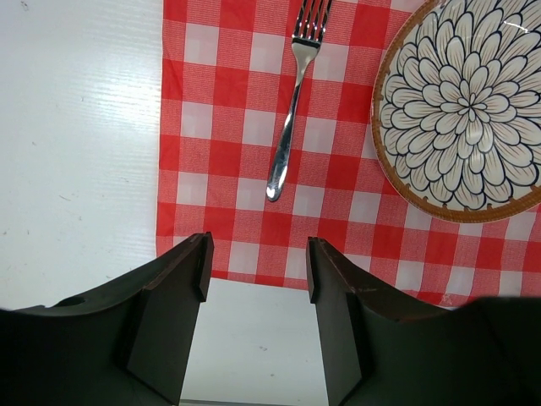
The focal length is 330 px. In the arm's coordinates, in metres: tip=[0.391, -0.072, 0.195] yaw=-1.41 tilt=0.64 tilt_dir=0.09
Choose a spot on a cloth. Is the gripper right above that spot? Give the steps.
Cloth: pixel (230, 68)
Going straight down, the gripper lands at: (256, 177)
Gap right in the picture ≈ -0.022 m
Gap up in the picture ≈ 0.100 m
Picture right, in the arm's axes = (cos(yaw), sin(yaw)) = (cos(-1.41), sin(-1.41)) = (0.160, -0.987)
Picture up, in the arm's axes = (-sin(yaw), cos(yaw)) = (0.987, 0.160)
Move = gap right × picture right + gap up × picture up = -0.022 × (0.160, -0.987) + 0.100 × (0.987, 0.160) = (0.095, 0.038) m
Goal = tip + move = (0.391, -0.072) + (0.095, 0.038) = (0.486, -0.034) m
Distance to move = √(0.095² + 0.038²) = 0.102 m
Lined up (within 0.02 m)? 0.102 ≥ 0.02, so no
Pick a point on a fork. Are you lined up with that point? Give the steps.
Fork: pixel (308, 33)
Going straight down, the gripper lands at: (256, 177)
Gap right in the picture ≈ 0.046 m
Gap up in the picture ≈ 0.127 m
Picture right, in the arm's axes = (cos(yaw), sin(yaw)) = (cos(-1.41), sin(-1.41)) = (0.160, -0.987)
Picture up, in the arm's axes = (-sin(yaw), cos(yaw)) = (0.987, 0.160)
Move = gap right × picture right + gap up × picture up = 0.046 × (0.160, -0.987) + 0.127 × (0.987, 0.160) = (0.133, -0.025) m
Goal = tip + move = (0.391, -0.072) + (0.133, -0.025) = (0.524, -0.097) m
Distance to move = √(0.133² + (-0.025)²) = 0.135 m
Lined up (within 0.02 m)? 0.135 ≥ 0.02, so no
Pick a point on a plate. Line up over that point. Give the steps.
Plate: pixel (457, 107)
Going straight down, the gripper lands at: (256, 177)
Gap right in the picture ≈ 0.184 m
Gap up in the picture ≈ 0.066 m
Picture right, in the arm's axes = (cos(yaw), sin(yaw)) = (cos(-1.41), sin(-1.41)) = (0.160, -0.987)
Picture up, in the arm's axes = (-sin(yaw), cos(yaw)) = (0.987, 0.160)
Move = gap right × picture right + gap up × picture up = 0.184 × (0.160, -0.987) + 0.066 × (0.987, 0.160) = (0.095, -0.171) m
Goal = tip + move = (0.391, -0.072) + (0.095, -0.171) = (0.486, -0.243) m
Distance to move = √(0.095² + (-0.171)²) = 0.196 m
Lined up already (within 0.02 m)? 0.196 ≥ 0.02, so no
